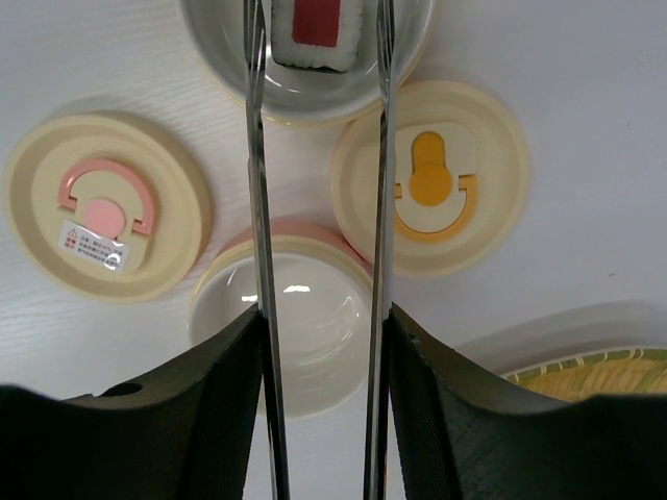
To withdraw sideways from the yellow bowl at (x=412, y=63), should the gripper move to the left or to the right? Left.
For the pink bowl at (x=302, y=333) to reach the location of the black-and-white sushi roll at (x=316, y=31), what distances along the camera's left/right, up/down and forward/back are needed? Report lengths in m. Right: 0.013 metres, up: 0.156 metres, back: 0.089 metres.
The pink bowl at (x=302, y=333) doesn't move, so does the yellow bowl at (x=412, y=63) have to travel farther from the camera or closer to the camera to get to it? Farther.
